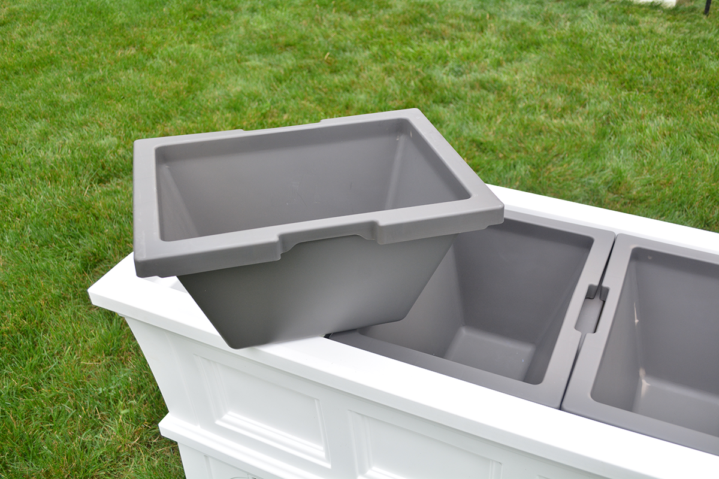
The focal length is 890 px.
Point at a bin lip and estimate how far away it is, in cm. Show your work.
Position in the image: (302, 232)
Opposite edges: (136, 226), (489, 191)
Span in the image = √((489 − 136)² + (226 − 191)²) = 355 px
True span ≈ 36.9 cm
Distance = focal length × true span ÷ span in the image = 890 × 36.9 ÷ 355 = 92.5 cm
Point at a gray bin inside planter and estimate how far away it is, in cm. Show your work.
Position in the image: (304, 221)
Opposite edges: (134, 236), (503, 207)
Span in the image = √((503 − 134)² + (236 − 207)²) = 370 px
True span ≈ 41.9 cm
Distance = focal length × true span ÷ span in the image = 890 × 41.9 ÷ 370 = 100.8 cm
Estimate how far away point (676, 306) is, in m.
1.119
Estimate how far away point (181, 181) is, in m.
1.092
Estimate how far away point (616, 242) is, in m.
1.114
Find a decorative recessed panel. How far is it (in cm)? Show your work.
Position in the image: (266, 411)
Opposite edges: (198, 358), (326, 446)
Span in the image = √((326 − 198)² + (446 − 358)²) = 155 px
True span ≈ 19.1 cm
Distance = focal length × true span ÷ span in the image = 890 × 19.1 ÷ 155 = 109.7 cm
